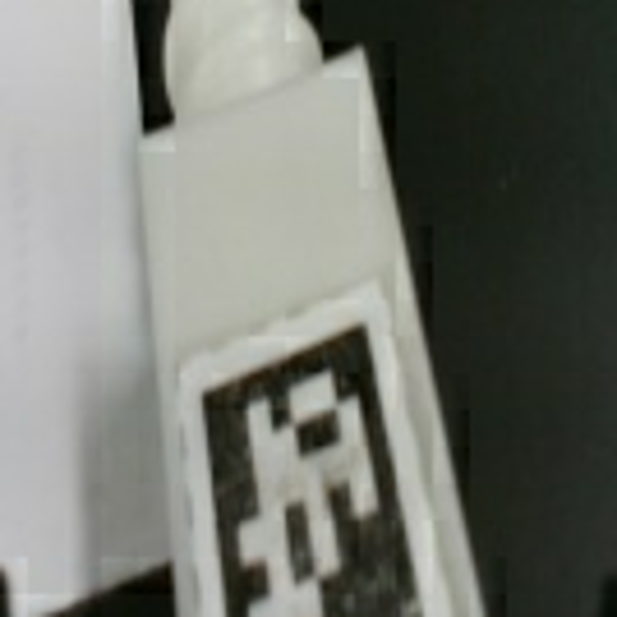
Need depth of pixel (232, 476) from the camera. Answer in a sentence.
The depth of pixel (232, 476) is 8 centimetres.
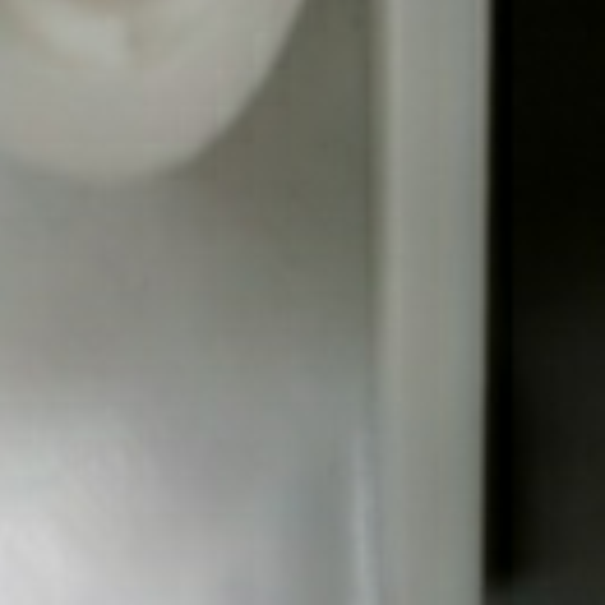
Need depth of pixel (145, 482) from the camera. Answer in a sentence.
The depth of pixel (145, 482) is 10 centimetres.
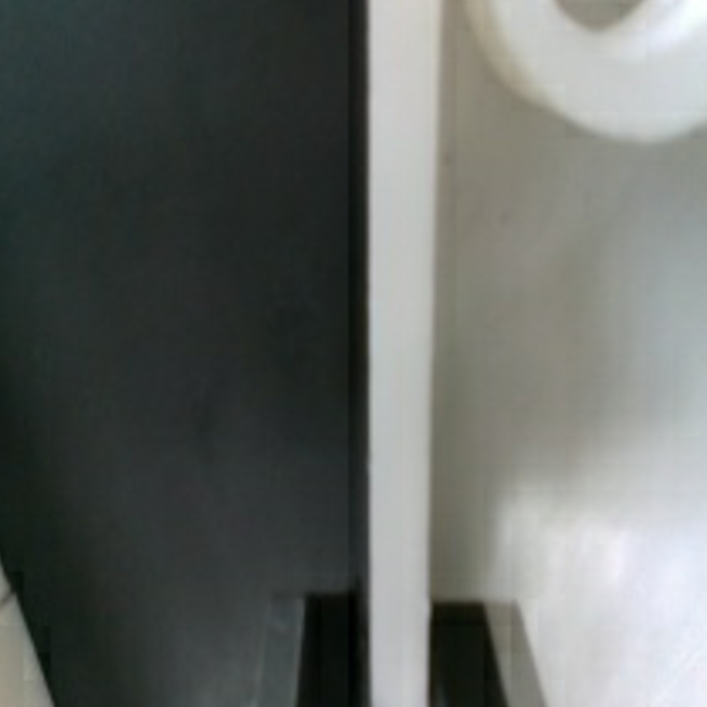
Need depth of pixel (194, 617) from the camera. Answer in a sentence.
The depth of pixel (194, 617) is 11 centimetres.
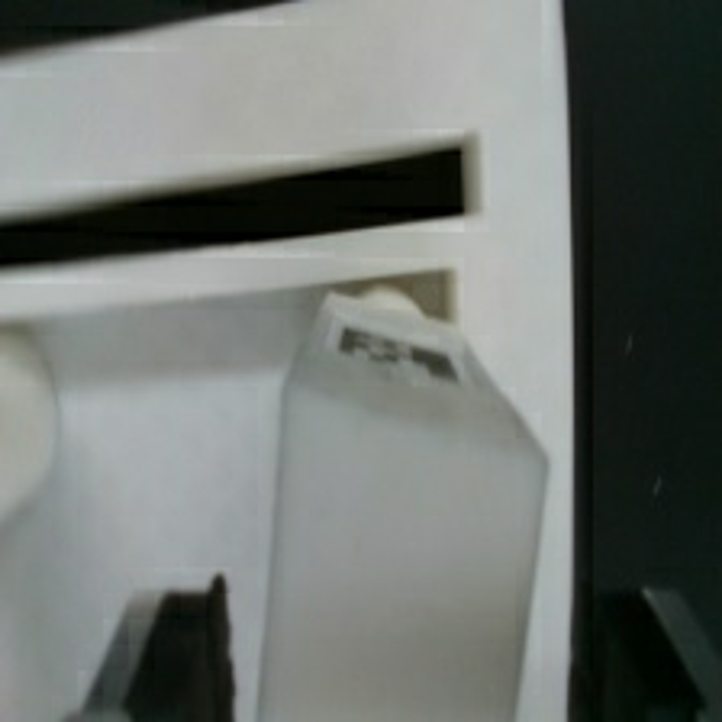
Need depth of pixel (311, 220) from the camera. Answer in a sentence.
The depth of pixel (311, 220) is 15 centimetres.
